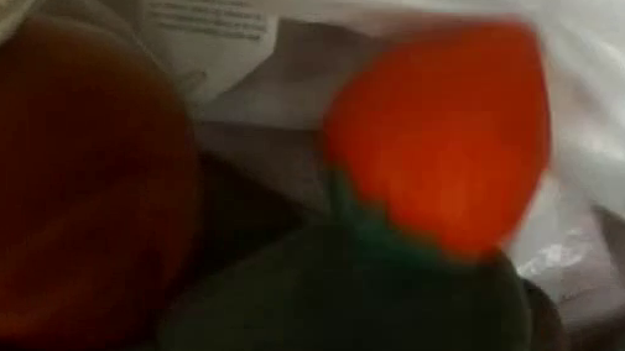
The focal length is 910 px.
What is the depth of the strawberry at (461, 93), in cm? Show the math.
Physical span ≈ 4.1 cm
Endpoints: (394, 225), (499, 21)
Span in pixels = √((499 - 394)² + (225 - 21)²) = 229 px
Distance = focal length · physical span / span in pixels = 910 · 4.1 / 229 = 16.3 cm
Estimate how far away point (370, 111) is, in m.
0.168
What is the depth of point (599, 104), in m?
0.169
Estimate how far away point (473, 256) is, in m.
0.174
